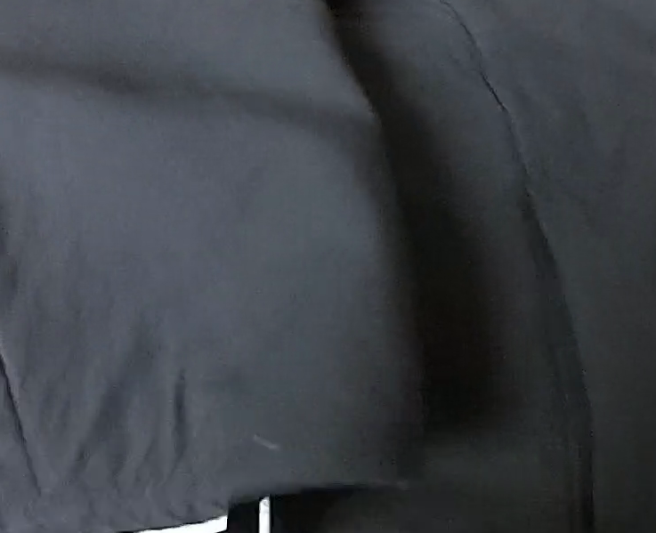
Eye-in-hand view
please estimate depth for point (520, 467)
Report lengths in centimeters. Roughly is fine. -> It's roughly 13 centimeters from the lens.
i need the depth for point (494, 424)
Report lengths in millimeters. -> Approximately 134 millimeters.
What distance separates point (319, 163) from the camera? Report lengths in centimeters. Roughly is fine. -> Estimated at 12 centimeters.
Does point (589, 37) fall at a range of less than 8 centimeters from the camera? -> no
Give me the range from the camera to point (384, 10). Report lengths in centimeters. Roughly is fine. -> Approximately 16 centimeters.
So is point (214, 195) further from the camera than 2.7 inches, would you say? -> yes
